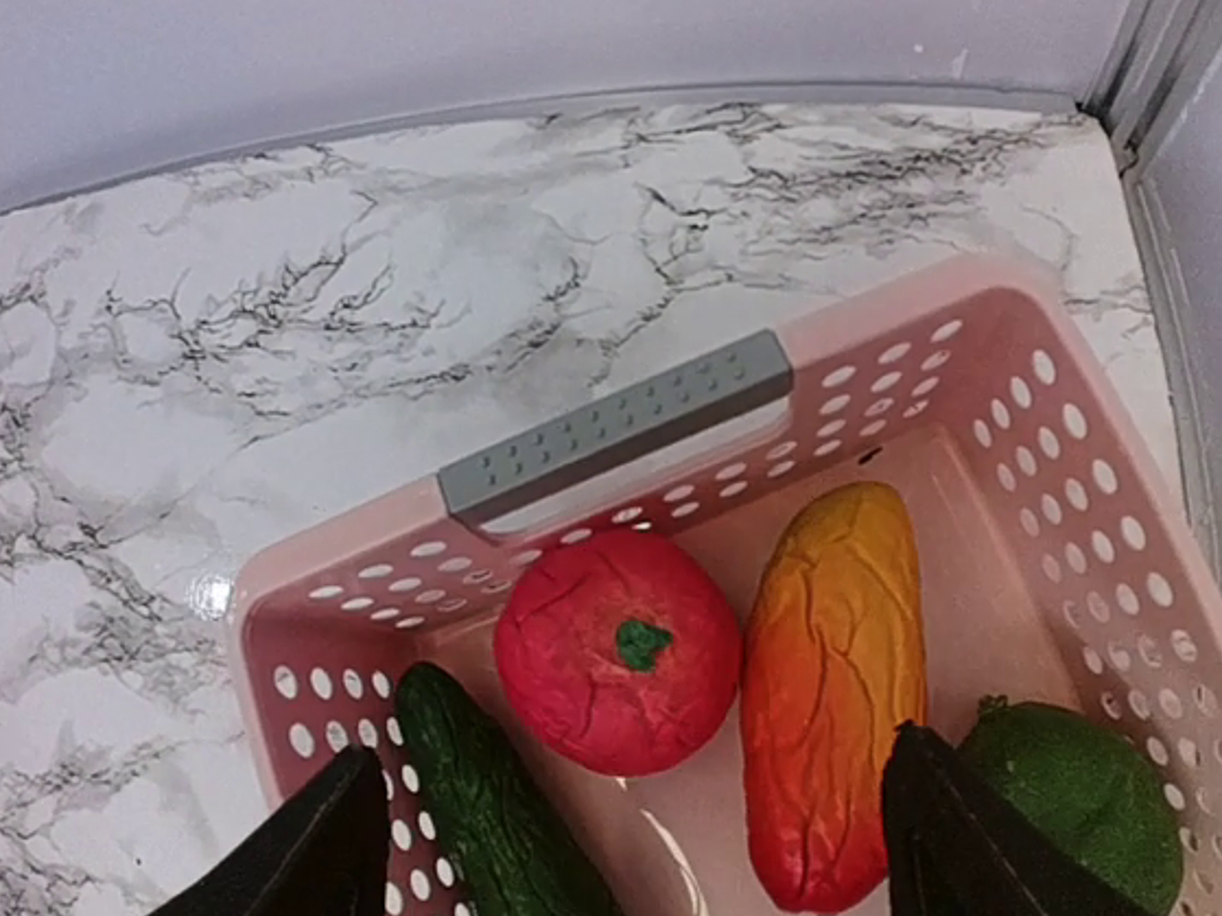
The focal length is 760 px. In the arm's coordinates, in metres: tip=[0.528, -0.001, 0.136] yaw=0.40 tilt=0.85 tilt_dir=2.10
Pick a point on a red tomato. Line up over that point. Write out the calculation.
Red tomato: pixel (617, 652)
Spot straight below the gripper: (675, 752)
Gap right in the picture ≈ -0.012 m
Gap up in the picture ≈ 0.023 m
Picture right, in the arm's axes = (cos(yaw), sin(yaw)) = (cos(0.40), sin(0.40)) = (0.921, 0.389)
Picture up, in the arm's axes = (-sin(yaw), cos(yaw)) = (-0.389, 0.921)
Move = gap right × picture right + gap up × picture up = -0.012 × (0.921, 0.389) + 0.023 × (-0.389, 0.921) = (-0.020, 0.017) m
New position = tip + move = (0.528, -0.001) + (-0.020, 0.017) = (0.508, 0.016) m
Length of the move = √((-0.020)² + 0.017²) = 0.026 m
Already lined up (within 0.02 m)? 0.026 ≥ 0.02, so no
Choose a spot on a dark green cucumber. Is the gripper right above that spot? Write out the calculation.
Dark green cucumber: pixel (497, 814)
Spot straight below the gripper: (675, 752)
Gap right in the picture ≈ -0.046 m
Gap up in the picture ≈ -0.017 m
Picture right, in the arm's axes = (cos(yaw), sin(yaw)) = (cos(0.40), sin(0.40)) = (0.921, 0.389)
Picture up, in the arm's axes = (-sin(yaw), cos(yaw)) = (-0.389, 0.921)
Move = gap right × picture right + gap up × picture up = -0.046 × (0.921, 0.389) + (-0.017) × (-0.389, 0.921) = (-0.036, -0.034) m
New position = tip + move = (0.528, -0.001) + (-0.036, -0.034) = (0.492, -0.035) m
Length of the move = √((-0.036)² + (-0.034)²) = 0.050 m
Lined up (within 0.02 m)? 0.050 ≥ 0.02, so no
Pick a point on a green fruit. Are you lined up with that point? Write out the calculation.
Green fruit: pixel (1076, 794)
Spot straight below the gripper: (675, 752)
Gap right in the picture ≈ 0.096 m
Gap up in the picture ≈ -0.020 m
Picture right, in the arm's axes = (cos(yaw), sin(yaw)) = (cos(0.40), sin(0.40)) = (0.921, 0.389)
Picture up, in the arm's axes = (-sin(yaw), cos(yaw)) = (-0.389, 0.921)
Move = gap right × picture right + gap up × picture up = 0.096 × (0.921, 0.389) + (-0.020) × (-0.389, 0.921) = (0.096, 0.019) m
New position = tip + move = (0.528, -0.001) + (0.096, 0.019) = (0.624, 0.018) m
Length of the move = √(0.096² + 0.019²) = 0.098 m
Lined up (within 0.02 m)? 0.098 ≥ 0.02, so no
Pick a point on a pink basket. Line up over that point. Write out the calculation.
Pink basket: pixel (659, 412)
Spot straight below the gripper: (675, 752)
Gap right in the picture ≈ 0.002 m
Gap up in the picture ≈ 0.071 m
Picture right, in the arm's axes = (cos(yaw), sin(yaw)) = (cos(0.40), sin(0.40)) = (0.921, 0.389)
Picture up, in the arm's axes = (-sin(yaw), cos(yaw)) = (-0.389, 0.921)
Move = gap right × picture right + gap up × picture up = 0.002 × (0.921, 0.389) + 0.071 × (-0.389, 0.921) = (-0.026, 0.066) m
New position = tip + move = (0.528, -0.001) + (-0.026, 0.066) = (0.502, 0.065) m
Length of the move = √((-0.026)² + 0.066²) = 0.071 m
Already lined up (within 0.02 m)? 0.071 ≥ 0.02, so no
